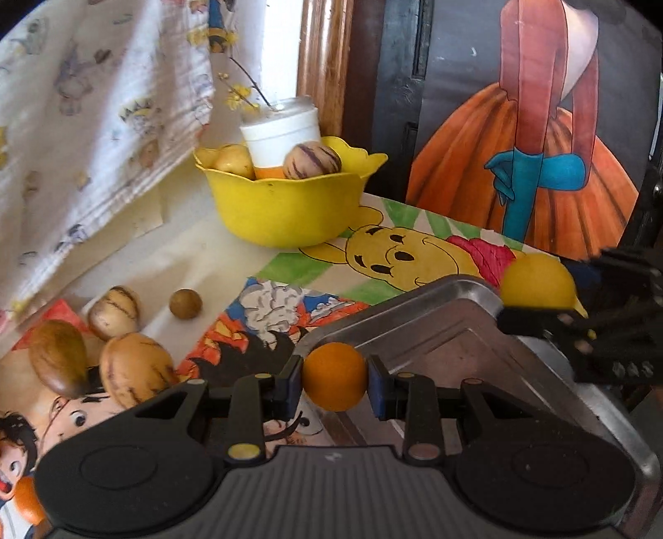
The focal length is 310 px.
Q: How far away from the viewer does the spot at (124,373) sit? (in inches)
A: 5.7 inches from the camera.
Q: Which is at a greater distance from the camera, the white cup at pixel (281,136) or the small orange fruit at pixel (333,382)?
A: The white cup is deeper.
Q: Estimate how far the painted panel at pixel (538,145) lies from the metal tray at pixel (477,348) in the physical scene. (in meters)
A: Estimated: 0.551 meters.
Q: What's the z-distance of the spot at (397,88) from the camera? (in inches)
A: Close to 21.2 inches.
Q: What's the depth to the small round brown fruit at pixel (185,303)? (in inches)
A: About 9.3 inches from the camera.
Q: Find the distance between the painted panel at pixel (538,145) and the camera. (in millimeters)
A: Somewhere near 503 millimeters.
